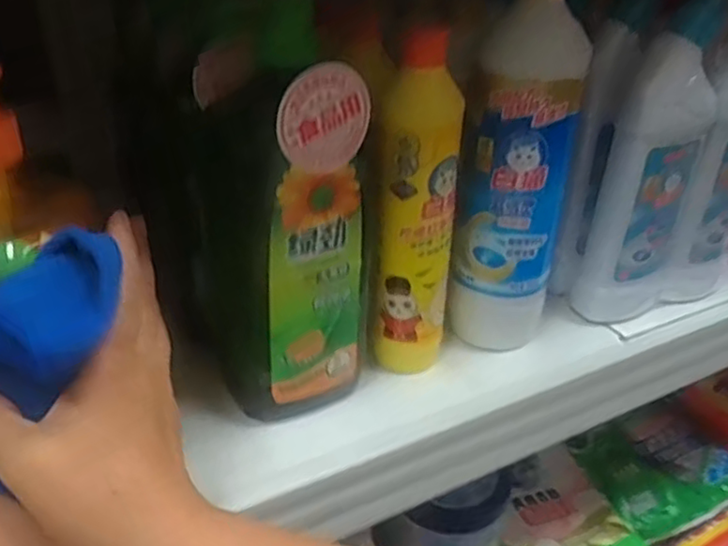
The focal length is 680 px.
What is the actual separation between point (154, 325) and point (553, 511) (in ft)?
1.99

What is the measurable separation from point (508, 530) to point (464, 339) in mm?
340

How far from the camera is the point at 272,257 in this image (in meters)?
0.39

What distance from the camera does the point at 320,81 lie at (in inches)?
13.91

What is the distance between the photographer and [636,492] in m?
0.84

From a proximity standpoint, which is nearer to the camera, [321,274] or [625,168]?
[321,274]

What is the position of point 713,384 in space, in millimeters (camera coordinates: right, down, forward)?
(505, 161, 984)

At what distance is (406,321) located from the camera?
0.47 meters

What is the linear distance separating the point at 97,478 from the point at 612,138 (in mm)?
412

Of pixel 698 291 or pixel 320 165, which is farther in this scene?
pixel 698 291

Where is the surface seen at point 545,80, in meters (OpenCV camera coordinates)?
(0.115, -0.122, 0.431)

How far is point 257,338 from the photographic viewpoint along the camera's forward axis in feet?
1.36

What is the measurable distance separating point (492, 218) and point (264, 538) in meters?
0.26

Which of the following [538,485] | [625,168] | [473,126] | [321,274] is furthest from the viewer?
[538,485]

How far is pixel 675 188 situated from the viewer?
513 millimetres

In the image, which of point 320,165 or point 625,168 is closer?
point 320,165

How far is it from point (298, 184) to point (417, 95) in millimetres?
96

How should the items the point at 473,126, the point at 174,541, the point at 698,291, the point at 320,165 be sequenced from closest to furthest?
the point at 174,541 → the point at 320,165 → the point at 473,126 → the point at 698,291

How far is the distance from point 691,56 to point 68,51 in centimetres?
62.7

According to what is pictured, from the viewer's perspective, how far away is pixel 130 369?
318 millimetres

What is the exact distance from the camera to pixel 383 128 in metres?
0.41

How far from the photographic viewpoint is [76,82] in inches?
29.87

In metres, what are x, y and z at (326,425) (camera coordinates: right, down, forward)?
(-0.025, 0.102, 0.456)
